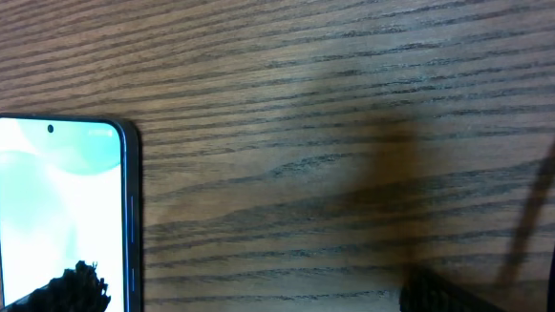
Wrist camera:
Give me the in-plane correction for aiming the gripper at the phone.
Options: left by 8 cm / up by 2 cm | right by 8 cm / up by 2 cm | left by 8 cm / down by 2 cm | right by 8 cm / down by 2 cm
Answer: left by 8 cm / up by 2 cm
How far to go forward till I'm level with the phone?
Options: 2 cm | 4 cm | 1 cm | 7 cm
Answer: 4 cm
